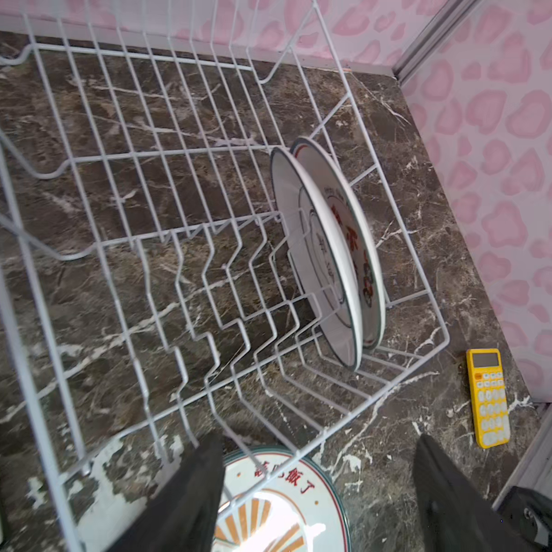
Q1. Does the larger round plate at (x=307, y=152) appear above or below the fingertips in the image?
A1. Above.

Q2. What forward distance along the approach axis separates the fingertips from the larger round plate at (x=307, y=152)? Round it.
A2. 0.19 meters.

